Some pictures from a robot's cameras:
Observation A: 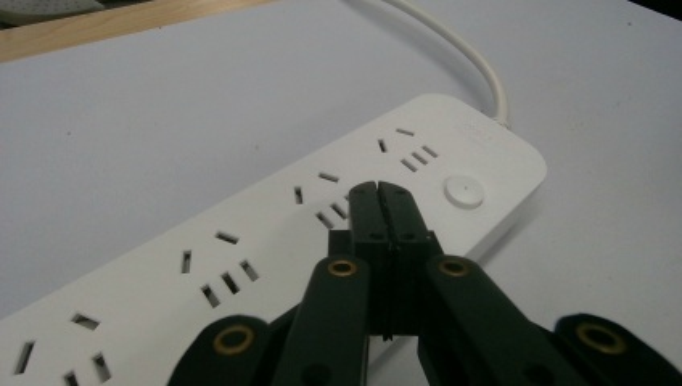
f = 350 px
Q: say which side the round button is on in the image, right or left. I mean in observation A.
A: Right
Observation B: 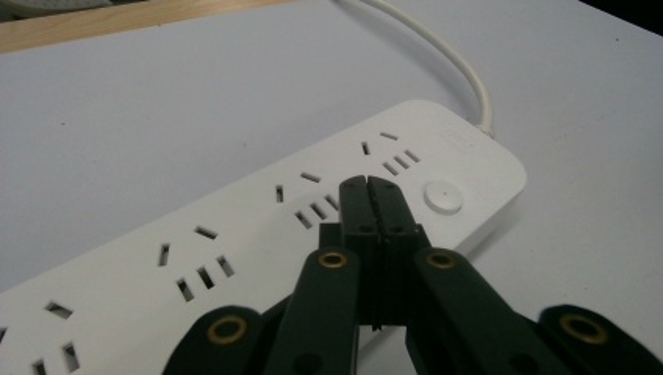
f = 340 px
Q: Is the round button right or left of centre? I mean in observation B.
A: Right
